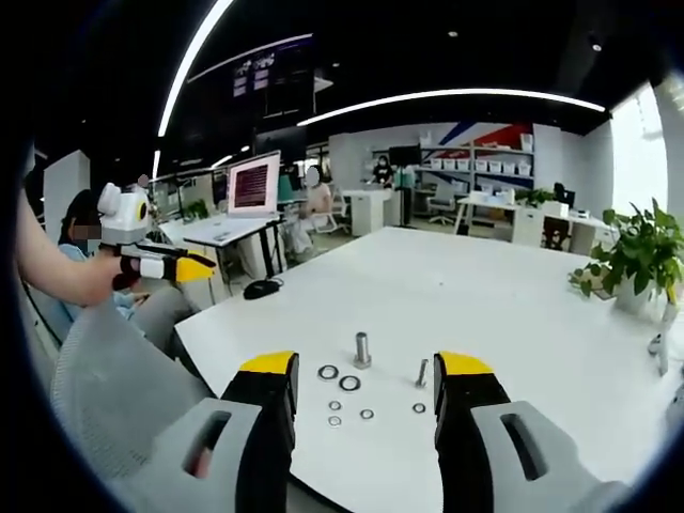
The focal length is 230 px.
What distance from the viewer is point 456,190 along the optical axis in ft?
16.643

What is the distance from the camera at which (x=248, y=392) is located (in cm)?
6.4

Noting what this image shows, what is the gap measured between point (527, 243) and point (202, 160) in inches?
253.85

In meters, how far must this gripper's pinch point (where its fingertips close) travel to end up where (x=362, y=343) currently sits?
0.229

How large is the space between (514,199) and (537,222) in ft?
2.176

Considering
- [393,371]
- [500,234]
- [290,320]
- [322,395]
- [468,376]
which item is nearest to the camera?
[468,376]

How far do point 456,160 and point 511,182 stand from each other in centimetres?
146.5

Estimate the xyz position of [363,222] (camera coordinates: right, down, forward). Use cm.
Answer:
(5.8, -55.5, 387.5)

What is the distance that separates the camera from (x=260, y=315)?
0.504 metres

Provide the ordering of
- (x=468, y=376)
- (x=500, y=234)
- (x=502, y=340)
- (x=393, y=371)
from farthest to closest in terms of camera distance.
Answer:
(x=500, y=234)
(x=502, y=340)
(x=393, y=371)
(x=468, y=376)

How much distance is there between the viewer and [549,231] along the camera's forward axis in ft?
8.686

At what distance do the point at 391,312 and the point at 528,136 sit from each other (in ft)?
18.807

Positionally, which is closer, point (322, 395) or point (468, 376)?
point (468, 376)

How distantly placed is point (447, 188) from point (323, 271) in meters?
5.261

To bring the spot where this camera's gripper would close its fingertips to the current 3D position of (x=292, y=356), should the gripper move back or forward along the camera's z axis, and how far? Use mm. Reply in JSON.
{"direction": "back", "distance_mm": 33}

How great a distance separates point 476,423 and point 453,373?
3.3 cm

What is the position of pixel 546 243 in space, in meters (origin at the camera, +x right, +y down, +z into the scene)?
(3.022, -0.192, 2.742)

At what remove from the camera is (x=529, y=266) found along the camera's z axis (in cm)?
69.8

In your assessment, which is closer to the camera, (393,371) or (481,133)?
(393,371)

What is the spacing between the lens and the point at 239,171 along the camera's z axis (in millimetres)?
837

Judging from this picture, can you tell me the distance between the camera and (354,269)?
2.502 feet

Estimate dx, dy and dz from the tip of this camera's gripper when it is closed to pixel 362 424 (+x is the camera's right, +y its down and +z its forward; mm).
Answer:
(-8, 177, 117)

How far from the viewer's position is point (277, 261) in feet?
7.144

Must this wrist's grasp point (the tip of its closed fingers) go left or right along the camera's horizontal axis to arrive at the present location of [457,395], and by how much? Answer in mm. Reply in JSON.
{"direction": "right", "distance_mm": 23}

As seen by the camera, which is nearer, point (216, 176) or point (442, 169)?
point (216, 176)

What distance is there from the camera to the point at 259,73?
0.568 meters

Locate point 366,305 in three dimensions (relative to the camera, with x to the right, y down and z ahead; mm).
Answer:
(14, 124, 548)
